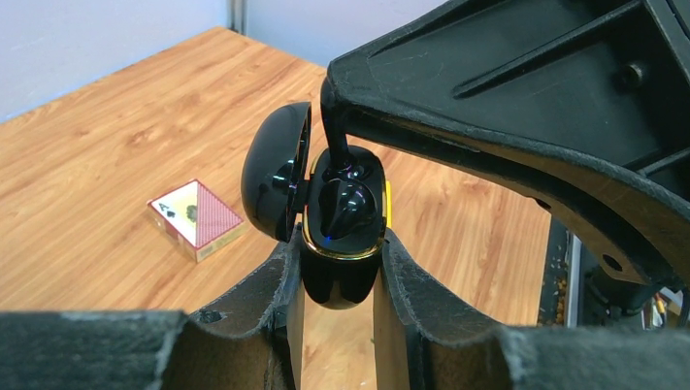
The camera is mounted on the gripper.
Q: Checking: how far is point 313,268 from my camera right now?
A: Looks like 108 millimeters.
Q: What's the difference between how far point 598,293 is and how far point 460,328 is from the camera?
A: It's 427 millimeters deeper.
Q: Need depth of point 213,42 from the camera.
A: 800 millimeters from the camera.
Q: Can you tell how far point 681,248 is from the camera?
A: Point 681,248 sits about 107 millimeters away.
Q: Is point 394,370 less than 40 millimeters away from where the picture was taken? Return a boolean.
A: false
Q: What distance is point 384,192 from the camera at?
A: 120 millimeters or so.
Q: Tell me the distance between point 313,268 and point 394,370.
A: Just about 33 millimeters.
